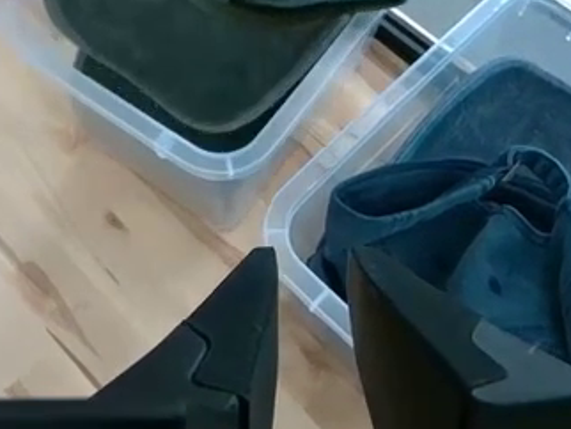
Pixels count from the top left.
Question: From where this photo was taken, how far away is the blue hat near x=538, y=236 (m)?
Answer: 0.314 metres

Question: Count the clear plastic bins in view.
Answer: Two bins

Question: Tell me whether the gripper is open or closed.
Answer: The gripper is open.

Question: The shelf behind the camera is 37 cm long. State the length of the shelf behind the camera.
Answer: 37 cm

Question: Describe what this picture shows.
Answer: A gripper's two dark fingers reach over a light wooden surface toward two clear plastic bins, one holding dark green cap-like fabric items and the other a blue fabric cap.

